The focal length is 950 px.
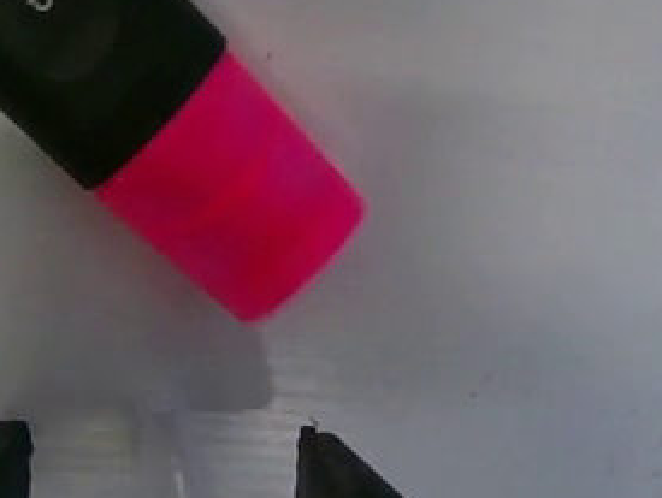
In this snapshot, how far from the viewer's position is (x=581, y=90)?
164 millimetres

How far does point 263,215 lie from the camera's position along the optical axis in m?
0.132

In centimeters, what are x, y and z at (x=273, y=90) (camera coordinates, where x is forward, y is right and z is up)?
(14.3, -0.9, 2.3)

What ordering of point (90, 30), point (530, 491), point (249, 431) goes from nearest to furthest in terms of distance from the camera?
1. point (90, 30)
2. point (249, 431)
3. point (530, 491)

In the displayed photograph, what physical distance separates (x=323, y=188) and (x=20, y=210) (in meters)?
0.044

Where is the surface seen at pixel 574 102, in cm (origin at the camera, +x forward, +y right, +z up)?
(16.5, 3.9, 2.4)

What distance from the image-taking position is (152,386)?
0.493 feet

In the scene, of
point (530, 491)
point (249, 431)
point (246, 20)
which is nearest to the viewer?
point (246, 20)

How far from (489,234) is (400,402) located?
0.033 m

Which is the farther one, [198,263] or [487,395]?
[487,395]

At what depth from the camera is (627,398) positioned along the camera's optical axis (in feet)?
0.624

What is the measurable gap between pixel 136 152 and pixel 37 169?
0.020 metres

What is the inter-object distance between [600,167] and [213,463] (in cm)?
8.3

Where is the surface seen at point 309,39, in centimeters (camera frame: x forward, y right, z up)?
(14.3, -0.4, 3.1)

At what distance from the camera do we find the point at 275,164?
0.131 meters

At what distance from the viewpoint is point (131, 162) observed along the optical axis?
0.402 ft

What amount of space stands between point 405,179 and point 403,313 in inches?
0.93

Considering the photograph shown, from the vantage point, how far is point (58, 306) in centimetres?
14.0

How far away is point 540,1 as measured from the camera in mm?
156

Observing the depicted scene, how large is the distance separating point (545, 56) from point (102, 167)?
0.076 meters

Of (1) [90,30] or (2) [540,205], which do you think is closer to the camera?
(1) [90,30]

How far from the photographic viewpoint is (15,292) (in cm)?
13.7

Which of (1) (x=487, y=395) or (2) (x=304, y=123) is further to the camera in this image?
(1) (x=487, y=395)
